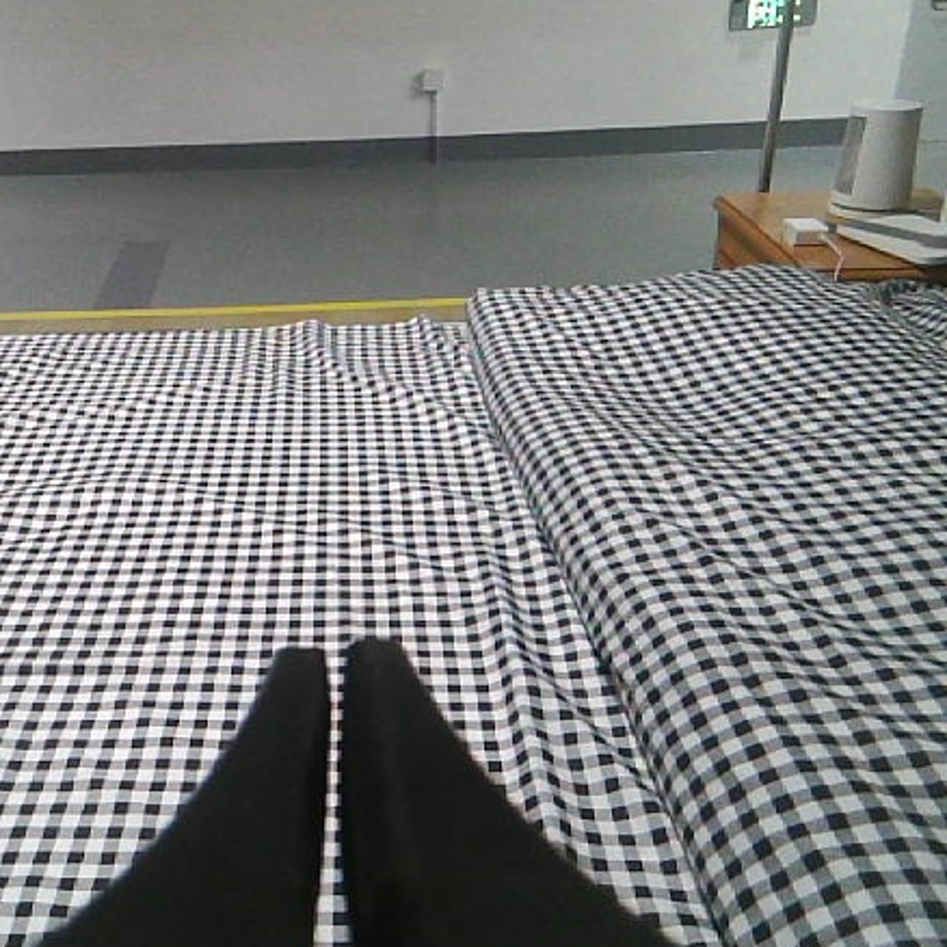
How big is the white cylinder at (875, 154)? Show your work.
True size ≈ 18.4 cm
Edge pixels: (869, 209), (883, 99)
Size in the image = sqrt((883 - 869)^2 + (209 - 99)^2) = 111 px
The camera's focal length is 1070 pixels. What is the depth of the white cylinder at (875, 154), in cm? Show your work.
Distance from the camera = focal length * true size / size in the image = 1070 * 18.4 / 111 = 177.4 cm
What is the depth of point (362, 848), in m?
0.097
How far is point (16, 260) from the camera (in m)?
3.757
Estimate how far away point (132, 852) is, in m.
0.673
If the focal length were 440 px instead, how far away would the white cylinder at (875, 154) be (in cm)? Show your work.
Distance from the camera = focal length * true size / size in the image = 440 * 18.4 / 111 = 72.9 cm
